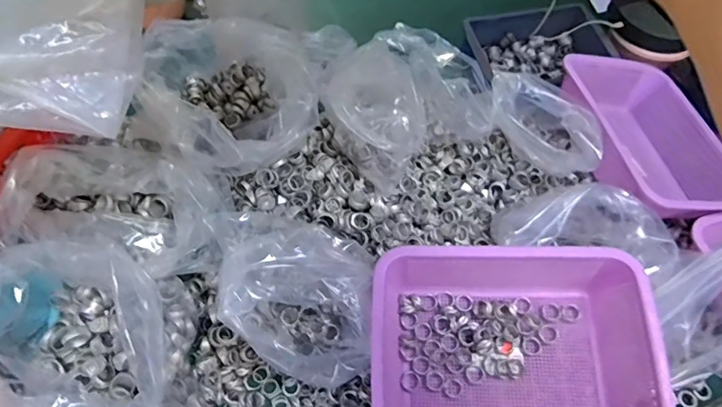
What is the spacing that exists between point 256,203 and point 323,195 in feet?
0.313

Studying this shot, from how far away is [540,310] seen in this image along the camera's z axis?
0.599 metres

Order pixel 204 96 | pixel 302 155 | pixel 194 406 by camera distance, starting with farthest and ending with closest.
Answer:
1. pixel 204 96
2. pixel 302 155
3. pixel 194 406

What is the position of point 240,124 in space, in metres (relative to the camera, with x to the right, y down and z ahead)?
(-0.198, -0.129, 0.786)

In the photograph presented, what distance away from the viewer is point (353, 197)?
2.176ft

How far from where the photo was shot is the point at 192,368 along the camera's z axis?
1.979 feet

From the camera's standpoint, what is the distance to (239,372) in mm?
606

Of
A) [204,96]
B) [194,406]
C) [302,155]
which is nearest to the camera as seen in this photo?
[194,406]

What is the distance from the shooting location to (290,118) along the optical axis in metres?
0.655

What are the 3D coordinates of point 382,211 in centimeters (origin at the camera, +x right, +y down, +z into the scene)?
(3.0, 1.2, 67.2)

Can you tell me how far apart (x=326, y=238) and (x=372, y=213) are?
9.2 centimetres

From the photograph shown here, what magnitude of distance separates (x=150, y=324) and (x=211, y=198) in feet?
0.636

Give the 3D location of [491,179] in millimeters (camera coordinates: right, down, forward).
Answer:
(199, -35, 746)

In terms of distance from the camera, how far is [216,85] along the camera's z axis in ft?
2.615

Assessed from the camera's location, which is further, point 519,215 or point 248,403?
point 519,215

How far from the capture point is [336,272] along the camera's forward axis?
568mm

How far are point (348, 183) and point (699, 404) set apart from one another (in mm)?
542

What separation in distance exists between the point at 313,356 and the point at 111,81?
448 mm

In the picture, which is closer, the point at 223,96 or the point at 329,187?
the point at 329,187

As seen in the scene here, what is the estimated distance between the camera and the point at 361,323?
570 millimetres

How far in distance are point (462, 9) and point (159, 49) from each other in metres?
0.593

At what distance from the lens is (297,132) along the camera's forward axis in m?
0.660

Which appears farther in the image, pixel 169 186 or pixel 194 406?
pixel 169 186
